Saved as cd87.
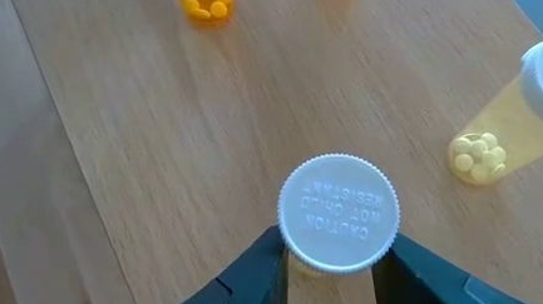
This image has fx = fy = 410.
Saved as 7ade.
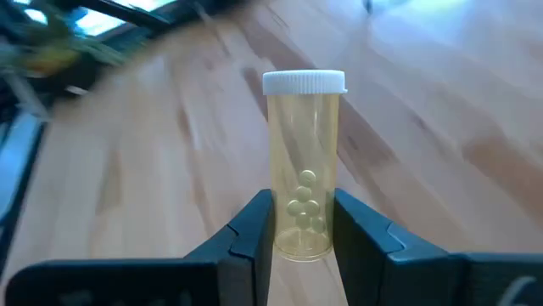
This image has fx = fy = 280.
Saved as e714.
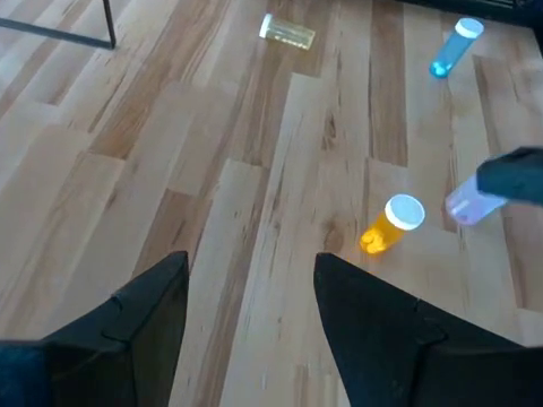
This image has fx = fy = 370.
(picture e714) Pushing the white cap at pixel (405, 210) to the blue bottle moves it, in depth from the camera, farther
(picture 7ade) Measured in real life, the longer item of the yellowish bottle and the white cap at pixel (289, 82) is the yellowish bottle.
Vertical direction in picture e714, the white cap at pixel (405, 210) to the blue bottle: up.
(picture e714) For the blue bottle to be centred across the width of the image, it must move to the left.
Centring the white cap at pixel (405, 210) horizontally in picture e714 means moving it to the left.
